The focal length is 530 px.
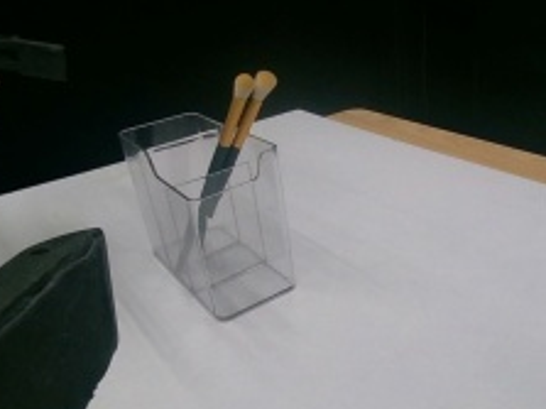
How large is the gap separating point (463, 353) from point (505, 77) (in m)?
1.393

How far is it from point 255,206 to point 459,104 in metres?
1.386

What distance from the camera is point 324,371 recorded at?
28.7 cm

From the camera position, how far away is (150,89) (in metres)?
1.036

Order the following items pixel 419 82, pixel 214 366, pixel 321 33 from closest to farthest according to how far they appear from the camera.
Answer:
pixel 214 366 < pixel 321 33 < pixel 419 82

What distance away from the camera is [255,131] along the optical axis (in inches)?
27.10

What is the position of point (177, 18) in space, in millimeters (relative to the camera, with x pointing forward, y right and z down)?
(1029, -177, -351)

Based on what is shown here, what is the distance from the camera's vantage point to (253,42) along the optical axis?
1.148 meters

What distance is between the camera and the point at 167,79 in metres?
1.051

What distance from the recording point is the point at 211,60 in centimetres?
109.9

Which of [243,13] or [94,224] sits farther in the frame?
[243,13]

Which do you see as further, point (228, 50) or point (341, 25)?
point (341, 25)

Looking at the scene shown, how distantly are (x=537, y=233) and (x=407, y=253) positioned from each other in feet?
0.324

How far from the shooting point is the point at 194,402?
28.2 cm

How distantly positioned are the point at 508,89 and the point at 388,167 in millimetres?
1152

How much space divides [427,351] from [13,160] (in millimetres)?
862

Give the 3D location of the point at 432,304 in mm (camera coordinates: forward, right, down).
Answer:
(323, 100, 63)

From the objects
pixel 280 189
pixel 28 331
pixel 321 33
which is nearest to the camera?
pixel 28 331

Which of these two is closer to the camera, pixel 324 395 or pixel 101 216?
pixel 324 395

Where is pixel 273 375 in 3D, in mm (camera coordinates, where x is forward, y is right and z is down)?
(291, 1, 94)

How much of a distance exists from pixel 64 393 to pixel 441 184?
1.443 feet

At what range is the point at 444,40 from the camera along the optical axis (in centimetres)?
149.9

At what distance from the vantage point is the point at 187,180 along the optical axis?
0.395 m
